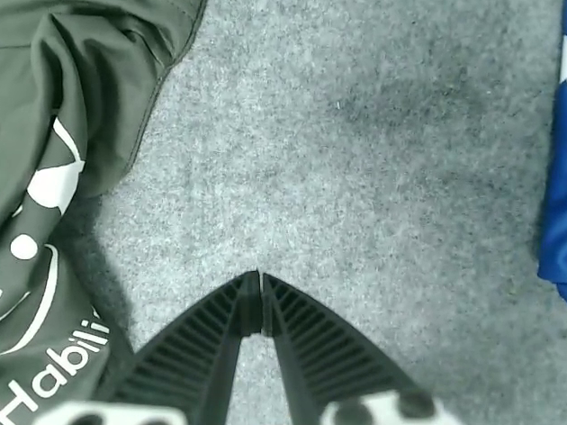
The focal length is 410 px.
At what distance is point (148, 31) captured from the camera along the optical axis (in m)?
0.185

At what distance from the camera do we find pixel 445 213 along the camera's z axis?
215 mm

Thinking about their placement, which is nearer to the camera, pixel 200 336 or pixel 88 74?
pixel 200 336

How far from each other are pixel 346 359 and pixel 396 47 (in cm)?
16.0

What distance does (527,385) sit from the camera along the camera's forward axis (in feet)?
0.773

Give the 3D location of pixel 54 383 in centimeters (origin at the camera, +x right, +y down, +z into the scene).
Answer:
(-11.4, 8.5, 20.3)

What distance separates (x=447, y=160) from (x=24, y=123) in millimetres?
196

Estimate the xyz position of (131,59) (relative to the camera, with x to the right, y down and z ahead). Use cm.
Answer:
(-6.9, -6.9, 18.5)

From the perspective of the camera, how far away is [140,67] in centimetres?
18.7

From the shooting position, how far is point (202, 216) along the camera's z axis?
0.714 feet

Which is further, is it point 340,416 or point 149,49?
point 149,49

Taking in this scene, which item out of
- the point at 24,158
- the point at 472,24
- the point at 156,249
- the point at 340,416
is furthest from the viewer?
the point at 156,249

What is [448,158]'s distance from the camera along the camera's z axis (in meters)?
0.209

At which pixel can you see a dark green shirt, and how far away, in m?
[70,123], 0.173 m

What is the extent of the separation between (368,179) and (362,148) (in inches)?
0.66

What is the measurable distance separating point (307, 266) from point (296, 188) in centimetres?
4.4

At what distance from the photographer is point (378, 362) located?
0.090 m

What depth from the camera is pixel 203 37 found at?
0.648ft
